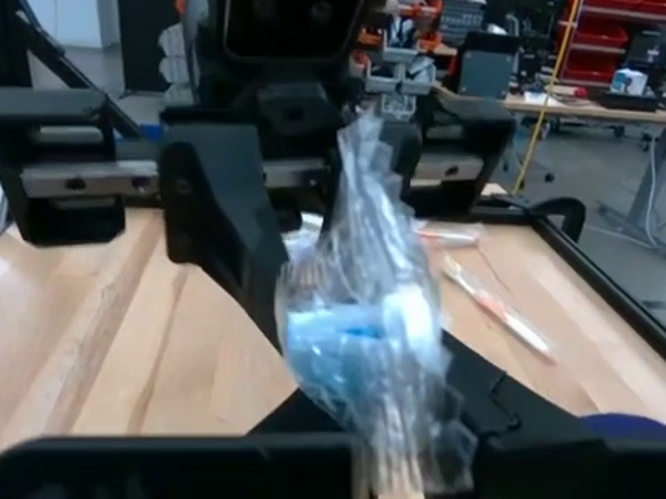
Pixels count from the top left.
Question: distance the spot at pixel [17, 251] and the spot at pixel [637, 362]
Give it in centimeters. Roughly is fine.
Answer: 67

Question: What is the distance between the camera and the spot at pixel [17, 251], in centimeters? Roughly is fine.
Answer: 56

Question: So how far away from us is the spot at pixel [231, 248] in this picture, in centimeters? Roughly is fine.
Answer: 15

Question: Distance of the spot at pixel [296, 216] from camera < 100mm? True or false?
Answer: false

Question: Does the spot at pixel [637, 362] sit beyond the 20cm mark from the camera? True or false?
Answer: true

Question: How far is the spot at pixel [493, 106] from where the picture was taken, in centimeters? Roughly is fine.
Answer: 19

